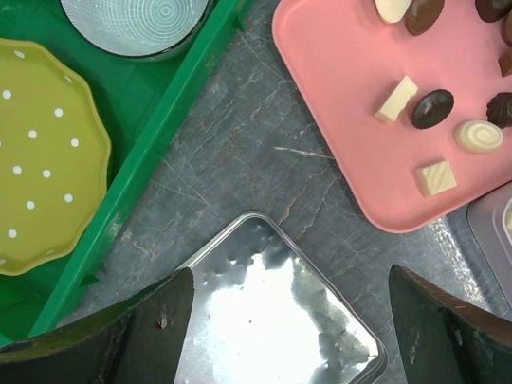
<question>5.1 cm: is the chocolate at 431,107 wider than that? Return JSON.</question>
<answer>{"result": false}</answer>
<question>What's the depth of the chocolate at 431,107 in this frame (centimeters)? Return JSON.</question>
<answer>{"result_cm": 29.2}</answer>
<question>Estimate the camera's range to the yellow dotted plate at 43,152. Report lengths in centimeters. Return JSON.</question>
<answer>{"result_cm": 31.7}</answer>
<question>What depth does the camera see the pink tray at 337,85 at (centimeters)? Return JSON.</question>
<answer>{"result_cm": 31.2}</answer>
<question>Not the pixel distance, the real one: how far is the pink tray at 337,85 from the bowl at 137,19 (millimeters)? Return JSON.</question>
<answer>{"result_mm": 169}</answer>
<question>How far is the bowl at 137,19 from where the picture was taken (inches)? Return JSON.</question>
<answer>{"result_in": 11.6}</answer>
